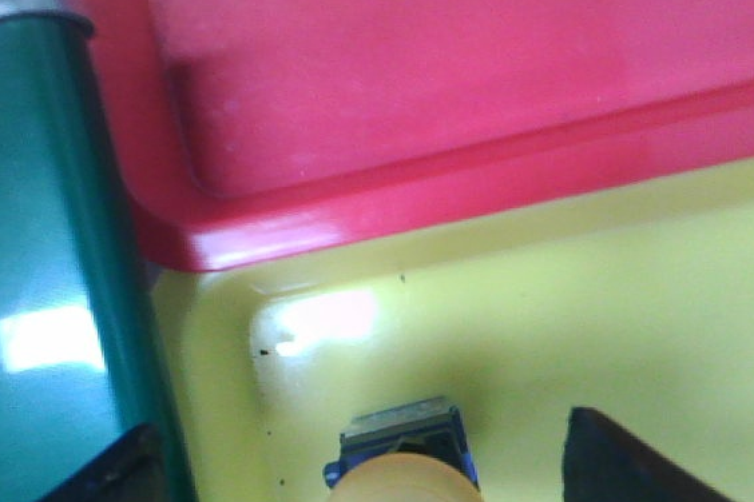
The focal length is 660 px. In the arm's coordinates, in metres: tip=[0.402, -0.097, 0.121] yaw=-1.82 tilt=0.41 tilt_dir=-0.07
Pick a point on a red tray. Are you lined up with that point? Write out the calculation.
Red tray: at (296, 118)
Going straight down, the gripper lands at: (395, 403)
Error right in the image ≈ -0.031 m
Error up in the image ≈ 0.093 m
Image right, in the arm's axes = (cos(yaw), sin(yaw)) = (cos(-1.82), sin(-1.82)) = (-0.247, -0.969)
Image up, in the arm's axes = (-sin(yaw), cos(yaw)) = (0.969, -0.247)
Move = error right × image right + error up × image up = -0.031 × (-0.247, -0.969) + 0.093 × (0.969, -0.247) = (0.098, 0.007) m
New position = tip + move = (0.402, -0.097) + (0.098, 0.007) = (0.500, -0.090) m
Distance to move = √(0.098² + 0.007²) = 0.098 m
Lined up (within 0.02 m)? 0.098 ≥ 0.02, so no
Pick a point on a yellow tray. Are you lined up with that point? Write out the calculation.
Yellow tray: at (634, 303)
Going straight down, the gripper lands at: (395, 403)
Error right in the image ≈ 0.076 m
Error up in the image ≈ 0.030 m
Image right, in the arm's axes = (cos(yaw), sin(yaw)) = (cos(-1.82), sin(-1.82)) = (-0.247, -0.969)
Image up, in the arm's axes = (-sin(yaw), cos(yaw)) = (0.969, -0.247)
Move = error right × image right + error up × image up = 0.076 × (-0.247, -0.969) + 0.030 × (0.969, -0.247) = (0.010, -0.081) m
New position = tip + move = (0.402, -0.097) + (0.010, -0.081) = (0.412, -0.178) m
Distance to move = √(0.010² + (-0.081)²) = 0.082 m
Lined up (within 0.02 m)? 0.082 ≥ 0.02, so no
